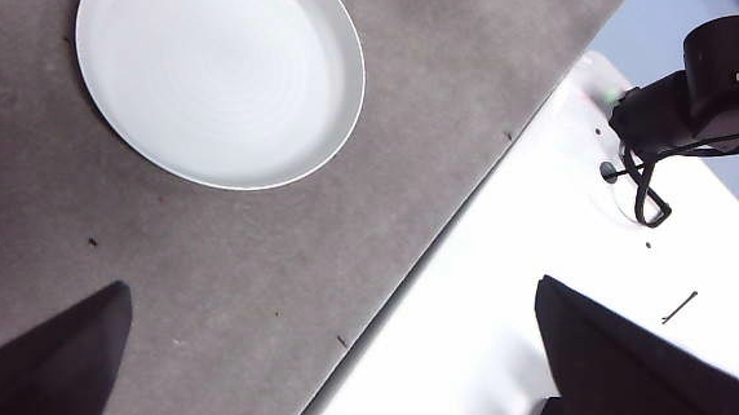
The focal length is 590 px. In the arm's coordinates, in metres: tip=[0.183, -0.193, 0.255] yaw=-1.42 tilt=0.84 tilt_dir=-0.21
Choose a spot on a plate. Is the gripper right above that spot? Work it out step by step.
Plate: pixel (220, 54)
Where the gripper would land: (181, 370)
Error right in the picture ≈ 0.003 m
Error up in the picture ≈ 0.196 m
Picture right, in the arm's axes = (cos(yaw), sin(yaw)) = (cos(-1.42), sin(-1.42)) = (0.150, -0.989)
Picture up, in the arm's axes = (-sin(yaw), cos(yaw)) = (0.989, 0.150)
Move = error right * picture right + error up * picture up = 0.003 * (0.150, -0.989) + 0.196 * (0.989, 0.150) = (0.194, 0.026) m
Goal = tip + move = (0.183, -0.193) + (0.194, 0.026) = (0.377, -0.167) m
Length of the move = sqrt(0.194^2 + 0.026^2) = 0.196 m
Lined up (within 0.02 m)? 0.196 >= 0.02, so no
